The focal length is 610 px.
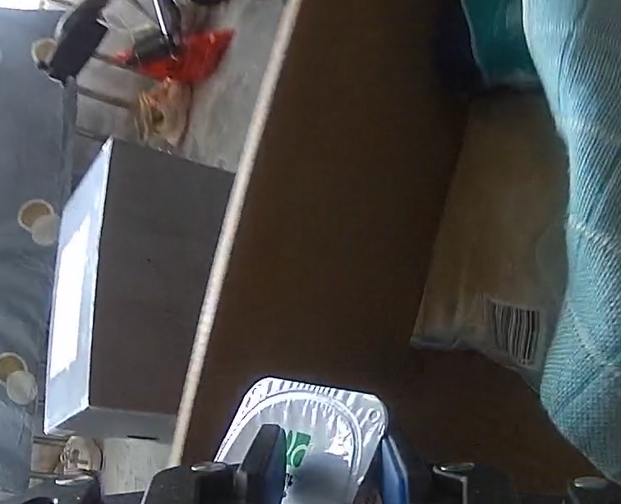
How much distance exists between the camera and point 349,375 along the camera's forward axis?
289mm

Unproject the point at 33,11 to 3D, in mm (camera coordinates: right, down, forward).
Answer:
(-1012, -893, 1977)

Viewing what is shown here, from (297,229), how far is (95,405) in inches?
36.68

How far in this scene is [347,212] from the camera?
0.939ft

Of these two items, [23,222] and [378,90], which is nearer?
[378,90]

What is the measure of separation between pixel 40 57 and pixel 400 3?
2.092 metres

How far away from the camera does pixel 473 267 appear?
28.1 centimetres

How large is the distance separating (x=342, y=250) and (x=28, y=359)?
7.029ft

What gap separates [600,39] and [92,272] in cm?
111.2

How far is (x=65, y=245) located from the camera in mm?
1434

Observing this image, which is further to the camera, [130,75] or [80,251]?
[130,75]

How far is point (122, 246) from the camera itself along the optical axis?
1184 mm

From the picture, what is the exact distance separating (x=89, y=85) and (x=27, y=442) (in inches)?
55.08

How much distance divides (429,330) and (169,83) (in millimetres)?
1925

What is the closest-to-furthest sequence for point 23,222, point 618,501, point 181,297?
point 618,501, point 181,297, point 23,222

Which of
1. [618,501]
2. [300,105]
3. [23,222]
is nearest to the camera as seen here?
[618,501]

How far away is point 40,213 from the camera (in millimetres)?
2070

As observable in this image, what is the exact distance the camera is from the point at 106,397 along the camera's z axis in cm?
107.8

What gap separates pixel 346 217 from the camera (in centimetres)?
28.6

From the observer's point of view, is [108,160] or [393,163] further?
[108,160]

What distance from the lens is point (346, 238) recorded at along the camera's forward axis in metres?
0.286

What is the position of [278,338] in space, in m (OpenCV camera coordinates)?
(-0.014, 0.038, 0.271)

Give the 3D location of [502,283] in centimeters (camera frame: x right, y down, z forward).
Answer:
(8.4, 1.3, 26.1)
